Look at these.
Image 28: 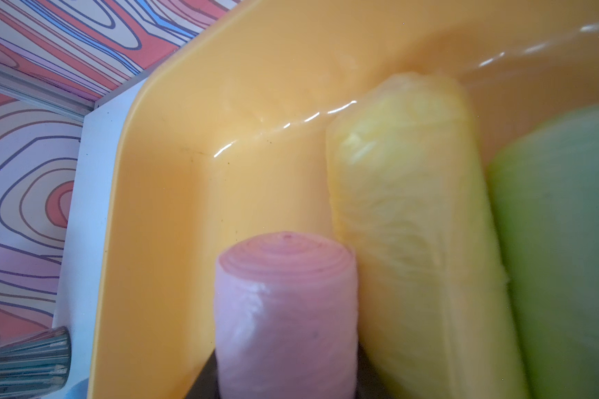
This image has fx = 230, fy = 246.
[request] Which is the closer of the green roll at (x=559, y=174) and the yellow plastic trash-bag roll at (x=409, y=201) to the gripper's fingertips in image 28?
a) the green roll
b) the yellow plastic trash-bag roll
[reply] b)
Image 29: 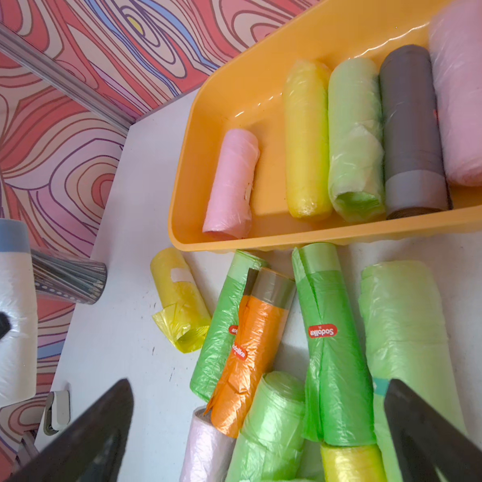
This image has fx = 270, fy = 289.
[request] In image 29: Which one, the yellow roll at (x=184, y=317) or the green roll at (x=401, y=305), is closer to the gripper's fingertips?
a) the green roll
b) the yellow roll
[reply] a)
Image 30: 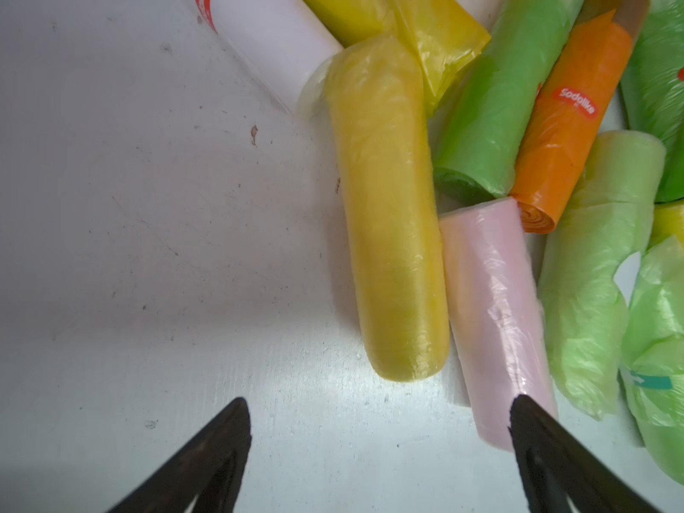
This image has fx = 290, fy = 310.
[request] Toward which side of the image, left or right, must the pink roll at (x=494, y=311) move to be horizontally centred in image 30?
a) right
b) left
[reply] b)
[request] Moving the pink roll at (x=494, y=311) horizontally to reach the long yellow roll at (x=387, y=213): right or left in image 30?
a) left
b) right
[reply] a)
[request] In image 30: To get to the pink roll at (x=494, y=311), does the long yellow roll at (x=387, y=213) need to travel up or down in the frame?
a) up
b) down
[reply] b)
